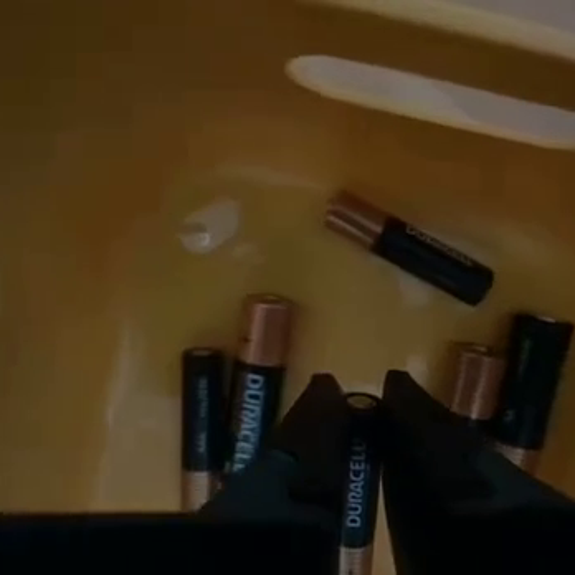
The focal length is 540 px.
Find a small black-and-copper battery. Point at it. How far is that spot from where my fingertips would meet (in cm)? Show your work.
Where the fingertips would meet: pixel (350, 393), depth ≈ 10.9 cm
Small black-and-copper battery: pixel (204, 432), depth ≈ 13.3 cm
Forward = object depth − fingertip depth = 13.3 − 10.9 = 2.4 cm
Right of the fingertips ≈ -3.4 cm
Down from the fingertips ≈ 1.4 cm
Distance = √(forward² + right² + down²) = √(2.4² + (-3.4)² + 1.4²) = 4.4 cm
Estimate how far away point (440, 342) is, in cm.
13.9
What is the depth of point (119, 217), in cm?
13.4
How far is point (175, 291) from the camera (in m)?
0.14
